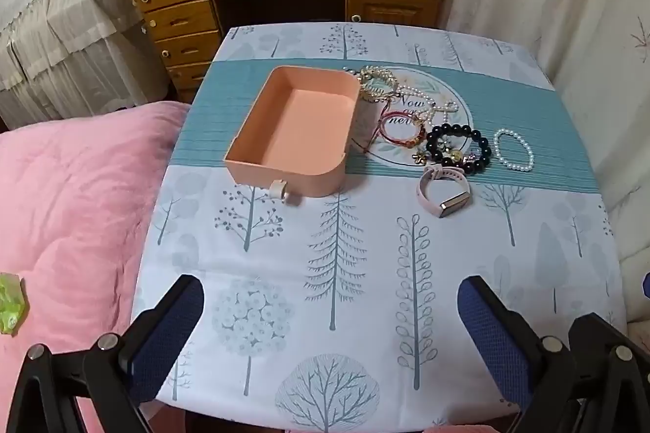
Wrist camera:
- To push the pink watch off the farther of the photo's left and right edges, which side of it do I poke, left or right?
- right
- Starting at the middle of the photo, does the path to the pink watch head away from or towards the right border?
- towards
